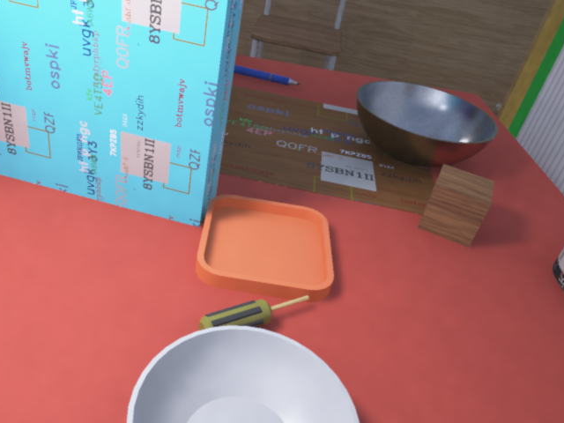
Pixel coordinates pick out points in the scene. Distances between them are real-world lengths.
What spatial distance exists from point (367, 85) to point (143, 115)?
0.370m

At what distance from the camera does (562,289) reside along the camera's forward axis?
0.498 m

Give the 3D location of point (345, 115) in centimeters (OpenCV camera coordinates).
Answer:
(9.2, -13.9, 74.7)

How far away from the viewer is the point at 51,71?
407 mm

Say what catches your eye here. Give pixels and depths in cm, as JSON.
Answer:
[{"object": "block", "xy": [456, 205], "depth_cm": 51.2}, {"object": "screwdriver", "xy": [244, 314], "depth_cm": 36.7}, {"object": "marker", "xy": [263, 76], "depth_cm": 79.8}, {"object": "bowl", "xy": [424, 120], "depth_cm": 72.9}]

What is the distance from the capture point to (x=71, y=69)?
0.403 meters

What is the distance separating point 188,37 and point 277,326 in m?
0.228

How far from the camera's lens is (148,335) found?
1.176ft

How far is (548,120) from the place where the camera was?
2.993ft

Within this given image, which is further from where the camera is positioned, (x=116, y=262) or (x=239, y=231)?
(x=239, y=231)

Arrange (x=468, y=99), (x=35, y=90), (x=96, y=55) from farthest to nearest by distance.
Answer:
1. (x=468, y=99)
2. (x=35, y=90)
3. (x=96, y=55)

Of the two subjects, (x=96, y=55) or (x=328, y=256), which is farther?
(x=328, y=256)

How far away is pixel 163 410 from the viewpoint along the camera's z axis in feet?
0.978

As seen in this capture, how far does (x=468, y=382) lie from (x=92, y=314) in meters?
0.281

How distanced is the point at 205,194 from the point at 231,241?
4.8 cm

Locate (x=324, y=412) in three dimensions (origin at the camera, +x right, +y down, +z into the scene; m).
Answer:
(0.026, 0.123, 0.313)

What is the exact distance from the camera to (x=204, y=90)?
394mm

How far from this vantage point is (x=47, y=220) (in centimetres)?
43.6
